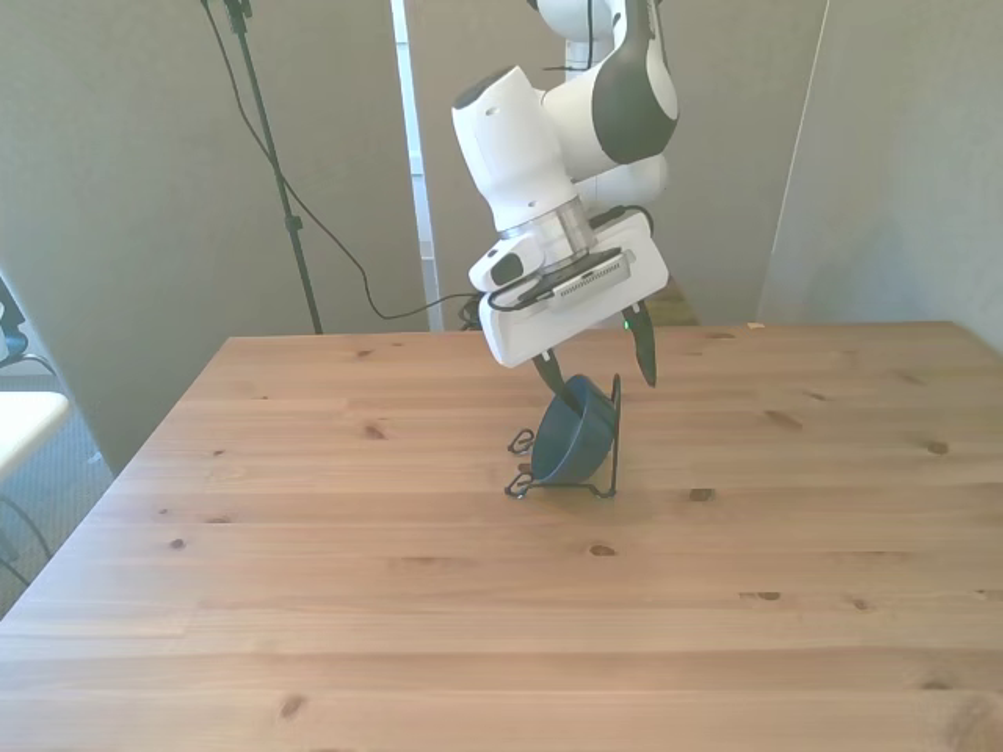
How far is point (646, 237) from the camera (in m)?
0.620
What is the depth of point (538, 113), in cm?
55.5
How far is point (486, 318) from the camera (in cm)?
59.5
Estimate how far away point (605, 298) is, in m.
0.624
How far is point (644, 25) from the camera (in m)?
0.589
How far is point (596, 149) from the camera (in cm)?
58.7
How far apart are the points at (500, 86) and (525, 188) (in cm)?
8.8
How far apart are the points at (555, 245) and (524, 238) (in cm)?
3.0
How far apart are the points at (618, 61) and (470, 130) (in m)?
0.145
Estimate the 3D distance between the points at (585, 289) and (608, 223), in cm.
7.2
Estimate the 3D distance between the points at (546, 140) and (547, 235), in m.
0.085
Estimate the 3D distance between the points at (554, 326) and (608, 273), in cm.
7.7
